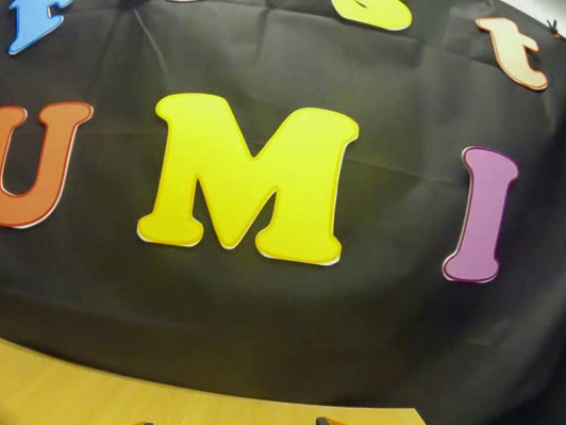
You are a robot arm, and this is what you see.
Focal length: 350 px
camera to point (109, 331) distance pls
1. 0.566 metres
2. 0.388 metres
1.
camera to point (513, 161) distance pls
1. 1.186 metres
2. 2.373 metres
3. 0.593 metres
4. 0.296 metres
3.
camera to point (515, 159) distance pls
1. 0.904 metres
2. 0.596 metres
2.
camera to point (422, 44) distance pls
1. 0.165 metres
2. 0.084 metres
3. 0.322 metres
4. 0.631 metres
4.
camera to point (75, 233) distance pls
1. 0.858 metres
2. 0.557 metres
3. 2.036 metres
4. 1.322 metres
2.
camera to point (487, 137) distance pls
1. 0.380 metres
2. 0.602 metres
2.
